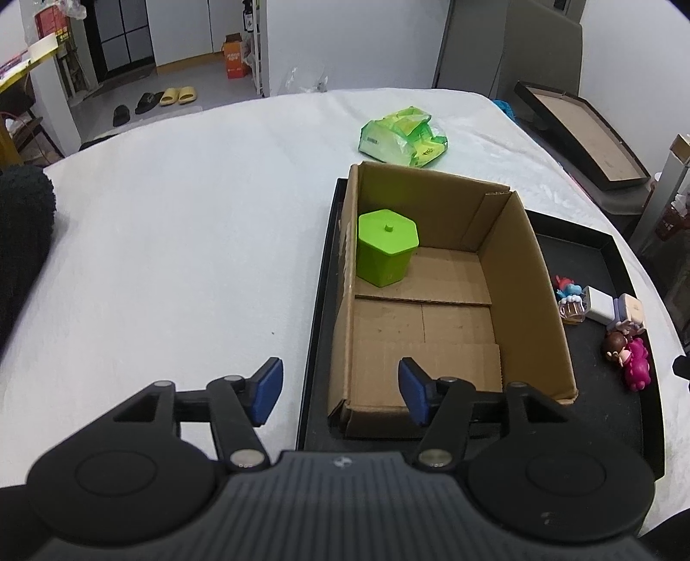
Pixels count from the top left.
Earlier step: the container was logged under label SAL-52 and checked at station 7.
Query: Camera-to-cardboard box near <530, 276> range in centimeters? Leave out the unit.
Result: 22.4
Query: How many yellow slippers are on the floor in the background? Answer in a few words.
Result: Two yellow slippers
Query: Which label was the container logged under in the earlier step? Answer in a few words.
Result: Label SAL-52
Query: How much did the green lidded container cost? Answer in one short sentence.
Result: The photo can't tell me what the green container cost.
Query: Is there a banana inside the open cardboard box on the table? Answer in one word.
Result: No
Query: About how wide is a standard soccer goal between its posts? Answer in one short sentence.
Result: A standard soccer goal is about 7.32 metres wide.
